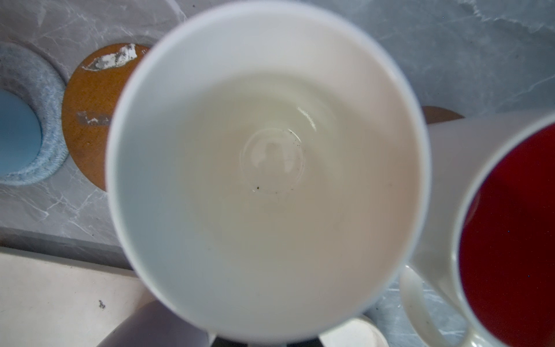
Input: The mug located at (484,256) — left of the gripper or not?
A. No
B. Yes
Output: A
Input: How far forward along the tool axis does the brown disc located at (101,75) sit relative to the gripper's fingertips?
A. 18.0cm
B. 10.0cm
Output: B
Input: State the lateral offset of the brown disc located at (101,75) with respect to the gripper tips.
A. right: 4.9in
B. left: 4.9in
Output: B
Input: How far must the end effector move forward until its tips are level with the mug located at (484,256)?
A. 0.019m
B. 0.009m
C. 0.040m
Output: A
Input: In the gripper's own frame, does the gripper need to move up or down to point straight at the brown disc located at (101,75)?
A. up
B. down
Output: A
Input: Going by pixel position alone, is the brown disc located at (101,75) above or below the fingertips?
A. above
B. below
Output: A
